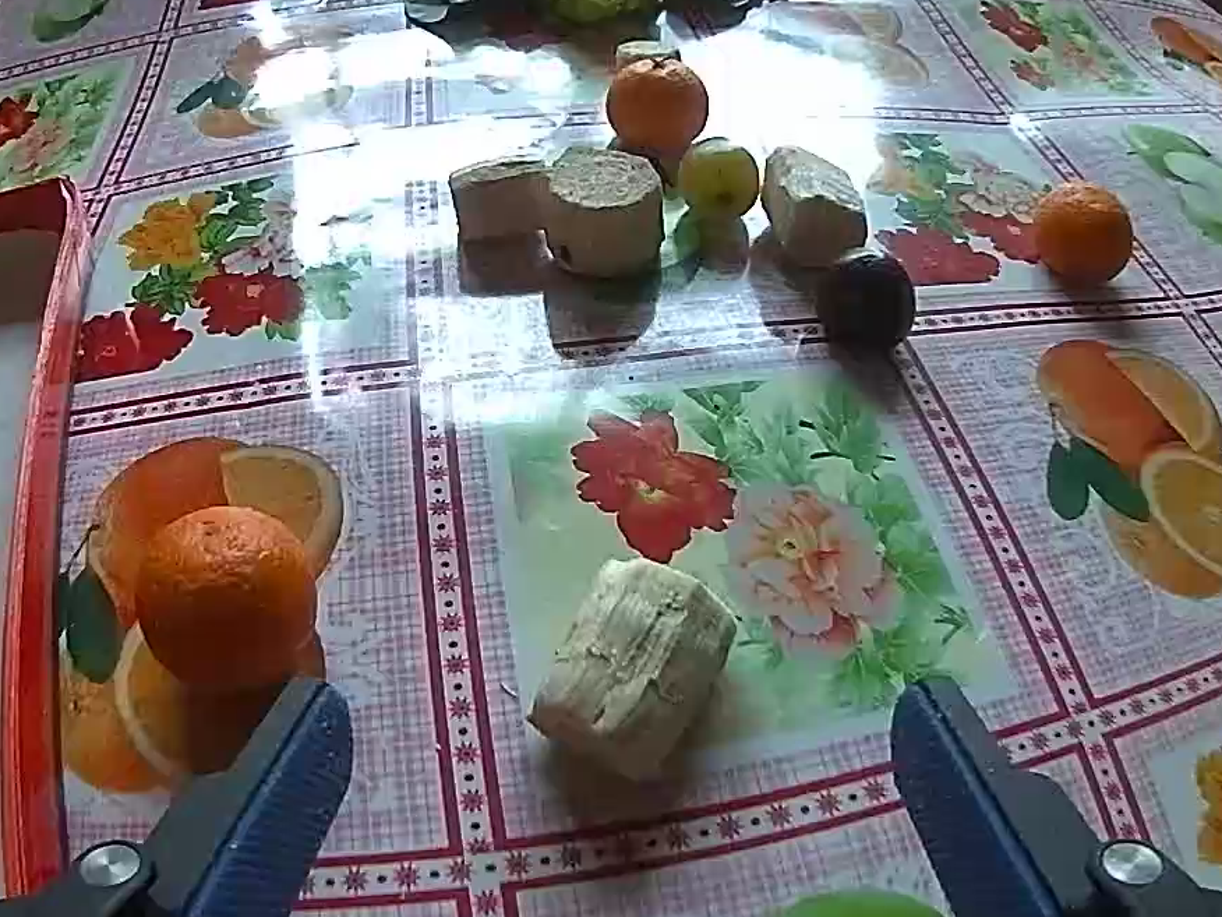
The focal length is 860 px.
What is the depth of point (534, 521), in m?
0.185
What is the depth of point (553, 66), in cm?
32.2
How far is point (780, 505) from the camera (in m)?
0.190
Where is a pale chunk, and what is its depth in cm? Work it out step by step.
Location: (635, 690)
Edges: (589, 758), (688, 574)
Size in pixels = sqrt((688 - 589)^2 + (758 - 574)^2) = 209 px
Real size: about 3.6 cm
Depth = focal length * real size / size in pixels = 860 * 3.6 / 209 = 14.8 cm
